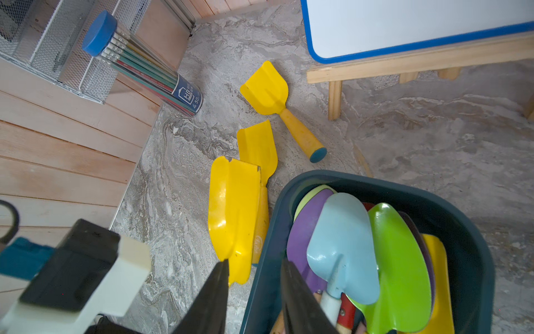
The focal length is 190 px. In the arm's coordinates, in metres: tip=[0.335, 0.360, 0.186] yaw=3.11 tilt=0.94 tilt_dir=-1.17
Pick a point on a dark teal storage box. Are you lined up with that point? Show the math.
Dark teal storage box: pixel (438, 219)
Where the gripper would land if lowered vertically: (316, 255)
Gap right in the image ≈ 0.107 m
Gap up in the image ≈ 0.030 m
Image right, in the arm's axes = (cos(yaw), sin(yaw)) = (cos(3.11), sin(3.11)) = (-1.000, 0.032)
Image up, in the arm's axes = (-sin(yaw), cos(yaw)) = (-0.032, -1.000)
Move = gap right × image right + gap up × image up = 0.107 × (-1.000, 0.032) + 0.030 × (-0.032, -1.000) = (-0.108, -0.027) m
Goal = tip + move = (0.335, 0.360) + (-0.108, -0.027) = (0.227, 0.333) m
Distance to move = √((-0.108)² + (-0.027)²) = 0.111 m
Lined up (within 0.02 m)? 0.111 ≥ 0.02, so no
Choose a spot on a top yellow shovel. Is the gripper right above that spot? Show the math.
Top yellow shovel: pixel (266, 91)
Where the gripper would land if lowered vertically: (316, 255)
Gap right in the image ≈ -0.072 m
Gap up in the image ≈ 0.252 m
Image right, in the arm's axes = (cos(yaw), sin(yaw)) = (cos(3.11), sin(3.11)) = (-1.000, 0.032)
Image up, in the arm's axes = (-sin(yaw), cos(yaw)) = (-0.032, -1.000)
Move = gap right × image right + gap up × image up = -0.072 × (-1.000, 0.032) + 0.252 × (-0.032, -1.000) = (0.064, -0.254) m
Goal = tip + move = (0.335, 0.360) + (0.064, -0.254) = (0.399, 0.106) m
Distance to move = √(0.064² + (-0.254)²) = 0.262 m
Lined up (within 0.02 m)? 0.262 ≥ 0.02, so no
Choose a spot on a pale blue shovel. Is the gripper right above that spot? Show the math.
Pale blue shovel: pixel (340, 254)
Where the gripper would land if lowered vertically: (316, 255)
Gap right in the image ≈ 0.023 m
Gap up in the image ≈ 0.002 m
Image right, in the arm's axes = (cos(yaw), sin(yaw)) = (cos(3.11), sin(3.11)) = (-1.000, 0.032)
Image up, in the arm's axes = (-sin(yaw), cos(yaw)) = (-0.032, -1.000)
Move = gap right × image right + gap up × image up = 0.023 × (-1.000, 0.032) + 0.002 × (-0.032, -1.000) = (-0.023, -0.001) m
Goal = tip + move = (0.335, 0.360) + (-0.023, -0.001) = (0.312, 0.359) m
Distance to move = √((-0.023)² + (-0.001)²) = 0.023 m
Lined up (within 0.02 m)? 0.023 ≥ 0.02, so no
